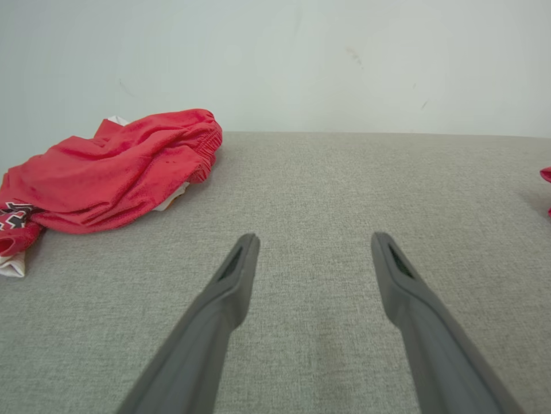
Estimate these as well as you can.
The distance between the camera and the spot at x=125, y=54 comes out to 53.0 centimetres.
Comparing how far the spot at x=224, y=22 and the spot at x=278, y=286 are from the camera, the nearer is the spot at x=278, y=286.
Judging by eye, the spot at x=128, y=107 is 58.3 centimetres from the camera.
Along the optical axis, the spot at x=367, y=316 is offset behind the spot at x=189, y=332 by 9.3 centimetres.
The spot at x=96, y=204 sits 21.1 centimetres from the camera.
